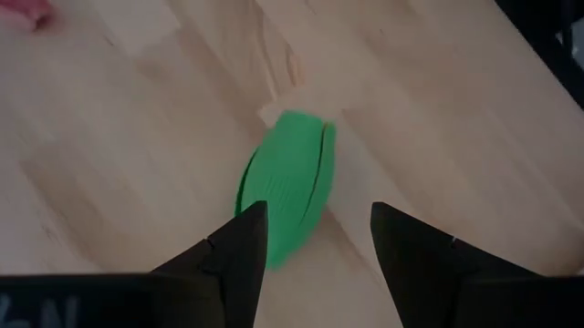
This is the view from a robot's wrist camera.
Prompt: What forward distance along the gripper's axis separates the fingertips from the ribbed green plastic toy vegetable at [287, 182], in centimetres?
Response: around 5 cm

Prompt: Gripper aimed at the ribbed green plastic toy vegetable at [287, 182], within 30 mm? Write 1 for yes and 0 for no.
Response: 1

